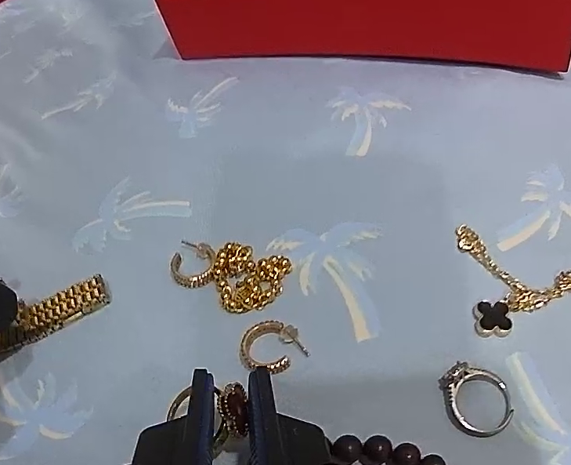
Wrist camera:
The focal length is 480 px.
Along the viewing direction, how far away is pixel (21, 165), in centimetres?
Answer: The depth is 24.0 cm.
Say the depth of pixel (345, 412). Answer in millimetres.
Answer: Roughly 133 mm.
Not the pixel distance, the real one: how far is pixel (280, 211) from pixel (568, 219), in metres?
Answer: That's roughly 0.119 m.
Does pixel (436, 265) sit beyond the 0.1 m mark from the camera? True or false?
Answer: true
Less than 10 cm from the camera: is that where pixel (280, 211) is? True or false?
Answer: false
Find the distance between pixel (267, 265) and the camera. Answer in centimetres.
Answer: Somewhere near 17.2 cm.
